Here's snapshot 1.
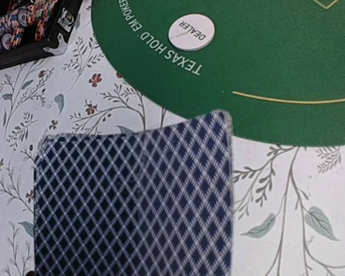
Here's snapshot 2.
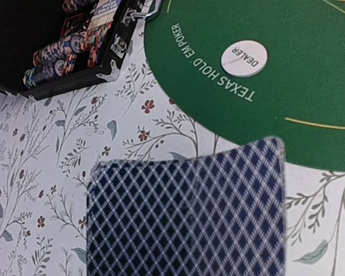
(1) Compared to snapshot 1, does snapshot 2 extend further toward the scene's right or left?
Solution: left
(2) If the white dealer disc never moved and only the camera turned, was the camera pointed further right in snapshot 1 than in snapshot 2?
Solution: yes
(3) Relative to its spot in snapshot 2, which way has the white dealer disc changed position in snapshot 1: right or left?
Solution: left
